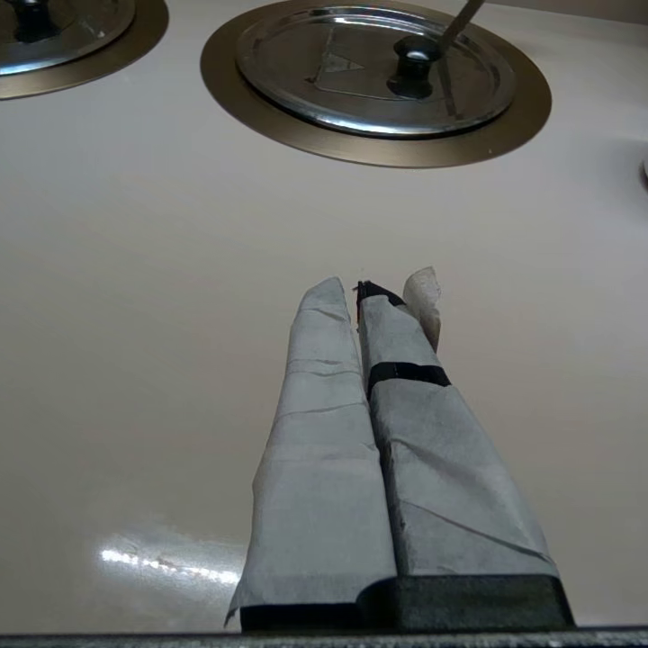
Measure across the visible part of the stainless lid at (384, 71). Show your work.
Real size ≈ 22.9 cm
Edges: (236, 61), (514, 81)
Apparent size = √((514 - 236)² + (81 - 61)²) = 279 px
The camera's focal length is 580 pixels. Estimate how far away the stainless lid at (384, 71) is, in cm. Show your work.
Depth = focal length · real size / apparent size = 580 · 22.9 / 279 = 47.6 cm
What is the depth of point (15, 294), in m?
0.299
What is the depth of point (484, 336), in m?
0.306
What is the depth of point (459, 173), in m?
0.398
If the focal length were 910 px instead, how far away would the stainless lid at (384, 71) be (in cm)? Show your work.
Depth = focal length · real size / apparent size = 910 · 22.9 / 279 = 74.7 cm
